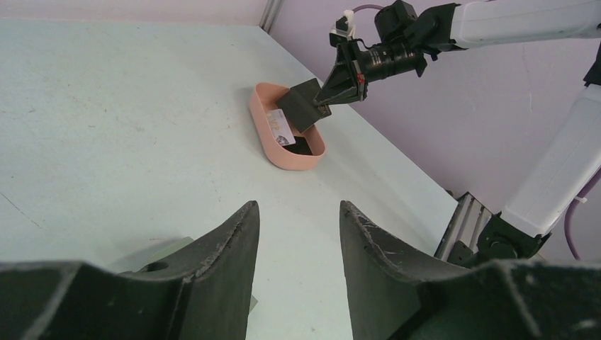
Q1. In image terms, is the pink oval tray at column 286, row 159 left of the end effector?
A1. Yes.

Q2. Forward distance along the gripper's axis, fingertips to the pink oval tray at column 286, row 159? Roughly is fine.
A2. 0.24 metres ahead.

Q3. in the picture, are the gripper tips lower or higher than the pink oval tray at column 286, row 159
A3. The gripper tips are lower in the picture.

